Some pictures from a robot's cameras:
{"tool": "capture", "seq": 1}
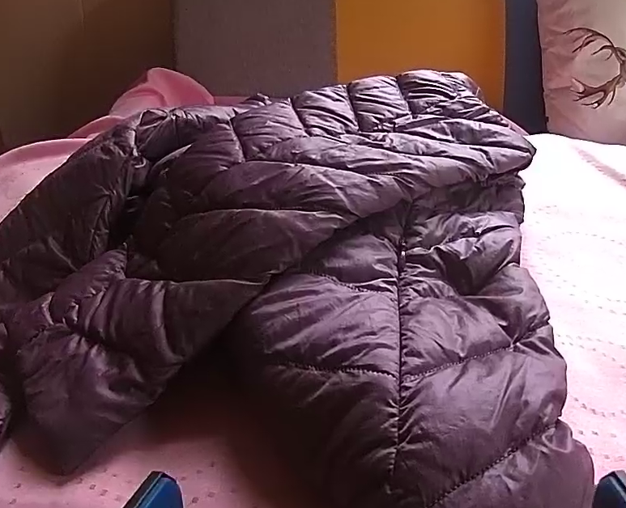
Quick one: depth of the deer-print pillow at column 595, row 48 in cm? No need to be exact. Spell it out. One hundred four centimetres.
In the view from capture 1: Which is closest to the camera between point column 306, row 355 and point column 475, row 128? Point column 306, row 355.
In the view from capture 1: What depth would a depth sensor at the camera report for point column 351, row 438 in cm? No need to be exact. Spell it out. Eighteen centimetres.
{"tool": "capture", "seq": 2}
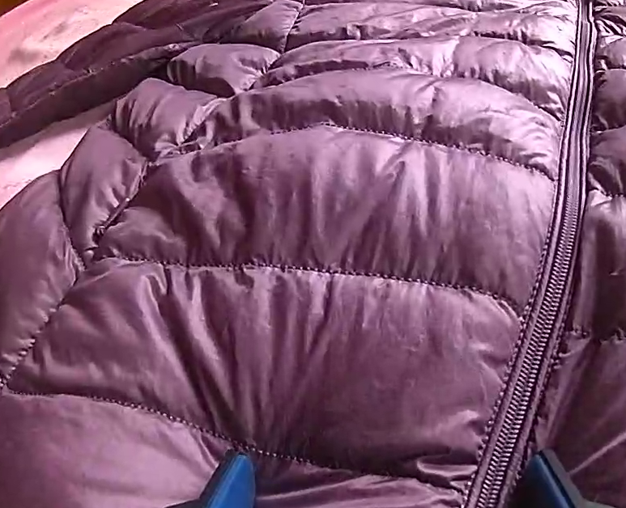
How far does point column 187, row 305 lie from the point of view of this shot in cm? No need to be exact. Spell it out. Fourteen centimetres.
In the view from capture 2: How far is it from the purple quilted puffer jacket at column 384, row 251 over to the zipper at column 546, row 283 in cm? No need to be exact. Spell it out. Four centimetres.
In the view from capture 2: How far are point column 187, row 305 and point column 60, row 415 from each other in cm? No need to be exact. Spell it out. Five centimetres.
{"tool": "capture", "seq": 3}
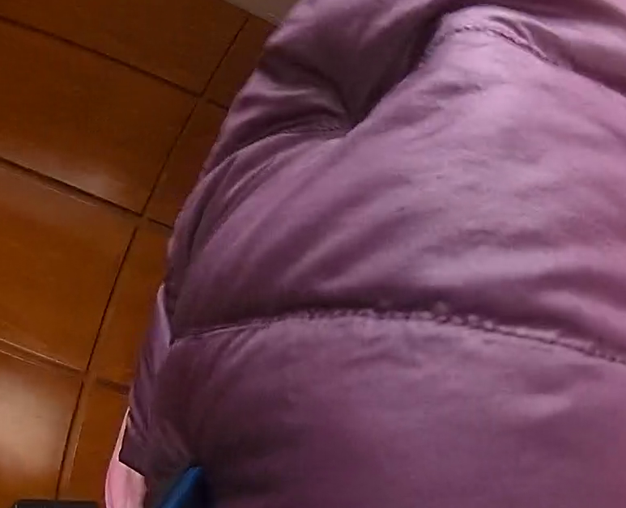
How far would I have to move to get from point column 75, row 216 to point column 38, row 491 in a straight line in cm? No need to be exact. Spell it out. Seventy-three centimetres.
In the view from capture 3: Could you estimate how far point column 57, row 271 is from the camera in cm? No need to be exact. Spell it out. One hundred twenty-four centimetres.
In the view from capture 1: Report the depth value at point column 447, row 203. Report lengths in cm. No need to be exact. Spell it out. Thirty-two centimetres.
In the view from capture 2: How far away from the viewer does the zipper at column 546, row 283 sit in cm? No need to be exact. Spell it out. Twelve centimetres.
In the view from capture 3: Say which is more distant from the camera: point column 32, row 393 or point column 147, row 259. Point column 147, row 259.
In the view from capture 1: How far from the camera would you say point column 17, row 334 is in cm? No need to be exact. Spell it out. Twenty-seven centimetres.
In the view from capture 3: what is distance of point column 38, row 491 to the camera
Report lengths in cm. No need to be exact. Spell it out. One hundred five centimetres.
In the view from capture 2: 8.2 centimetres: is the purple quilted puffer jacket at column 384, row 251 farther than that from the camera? Yes.
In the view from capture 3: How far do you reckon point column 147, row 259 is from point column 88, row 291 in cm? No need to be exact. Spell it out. Nineteen centimetres.
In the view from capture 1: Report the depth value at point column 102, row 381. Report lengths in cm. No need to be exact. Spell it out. Twenty-four centimetres.
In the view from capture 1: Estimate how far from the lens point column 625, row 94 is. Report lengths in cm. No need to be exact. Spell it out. One hundred seven centimetres.
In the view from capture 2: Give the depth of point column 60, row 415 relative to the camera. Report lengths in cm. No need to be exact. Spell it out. Twelve centimetres.
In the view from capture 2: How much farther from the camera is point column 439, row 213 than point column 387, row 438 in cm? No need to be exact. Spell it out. Three centimetres.
